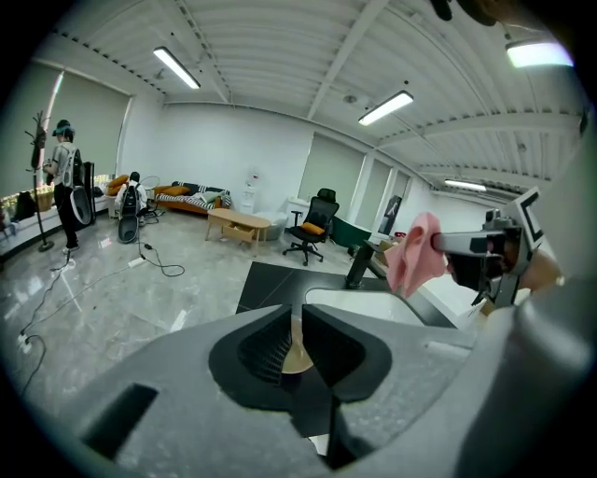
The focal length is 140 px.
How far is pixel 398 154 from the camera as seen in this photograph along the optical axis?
312.8cm

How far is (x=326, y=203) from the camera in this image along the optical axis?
2.303 metres

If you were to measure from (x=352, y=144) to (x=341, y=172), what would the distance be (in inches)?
31.61

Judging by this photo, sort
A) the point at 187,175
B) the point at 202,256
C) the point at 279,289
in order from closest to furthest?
the point at 279,289 < the point at 202,256 < the point at 187,175

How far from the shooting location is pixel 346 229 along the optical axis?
3207mm

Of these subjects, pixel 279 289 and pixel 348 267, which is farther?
pixel 348 267

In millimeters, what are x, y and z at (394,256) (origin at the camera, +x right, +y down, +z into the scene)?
(136, 31, 177)

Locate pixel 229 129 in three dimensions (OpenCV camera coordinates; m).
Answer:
(-1.576, -2.425, 2.601)

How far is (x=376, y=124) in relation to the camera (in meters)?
2.339

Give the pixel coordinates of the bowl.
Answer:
[297, 358]

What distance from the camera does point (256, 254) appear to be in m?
1.994

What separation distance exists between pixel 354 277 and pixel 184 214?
11.419 feet

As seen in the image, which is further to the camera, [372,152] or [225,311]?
[372,152]

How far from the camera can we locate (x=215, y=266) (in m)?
1.476

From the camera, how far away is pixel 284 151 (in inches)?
117.49

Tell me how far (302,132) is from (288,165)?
895mm

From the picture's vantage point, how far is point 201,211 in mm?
2539

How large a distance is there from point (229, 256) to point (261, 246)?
0.630 meters
